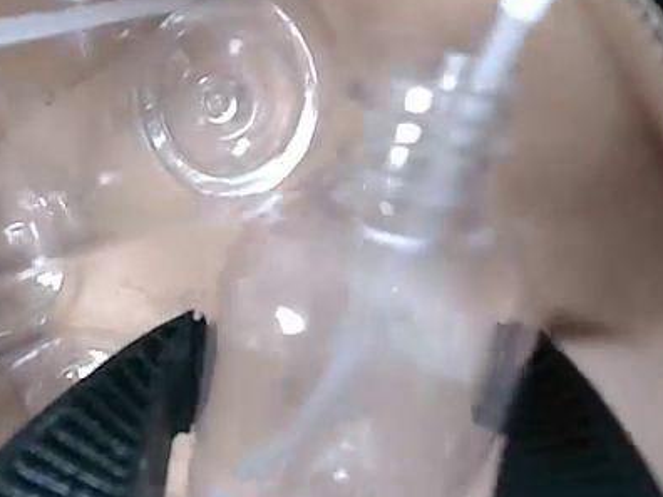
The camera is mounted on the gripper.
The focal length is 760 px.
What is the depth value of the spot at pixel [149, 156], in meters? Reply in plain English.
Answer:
The distance from the camera to the spot at pixel [149, 156] is 0.154 meters.
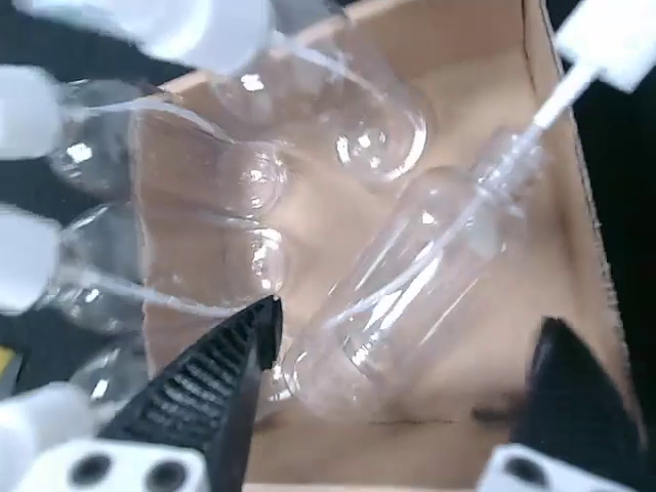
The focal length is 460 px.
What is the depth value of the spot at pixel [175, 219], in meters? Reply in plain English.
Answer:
The distance from the camera to the spot at pixel [175, 219] is 0.195 meters.
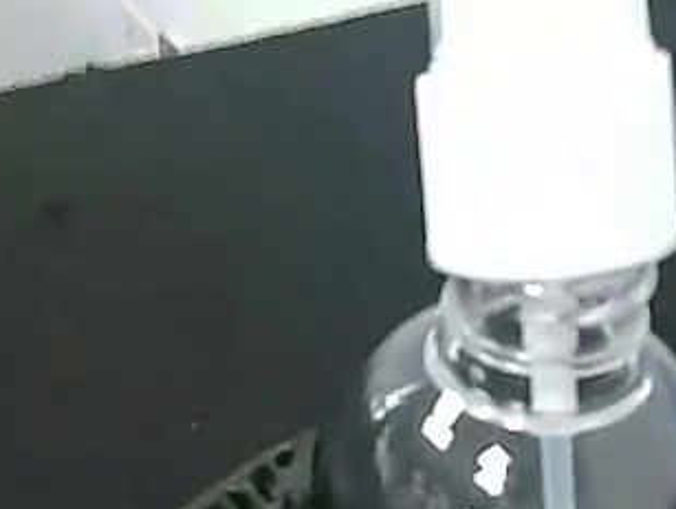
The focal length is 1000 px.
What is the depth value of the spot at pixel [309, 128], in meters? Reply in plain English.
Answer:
The distance from the camera to the spot at pixel [309, 128] is 0.335 meters.
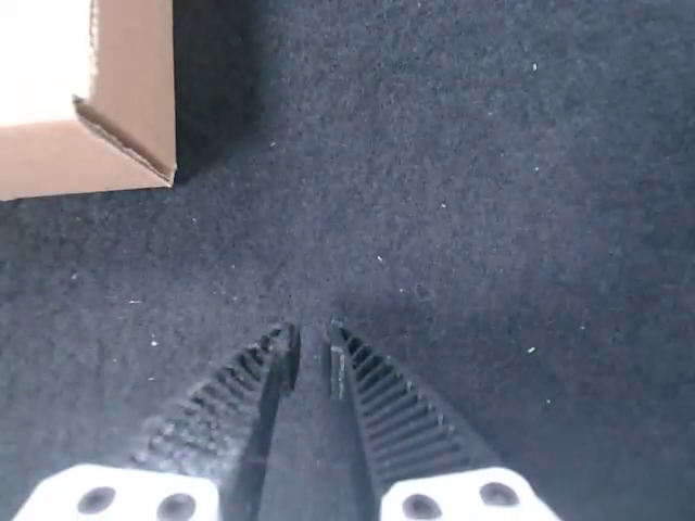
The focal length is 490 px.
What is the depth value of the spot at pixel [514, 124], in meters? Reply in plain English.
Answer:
The distance from the camera to the spot at pixel [514, 124] is 0.164 meters.
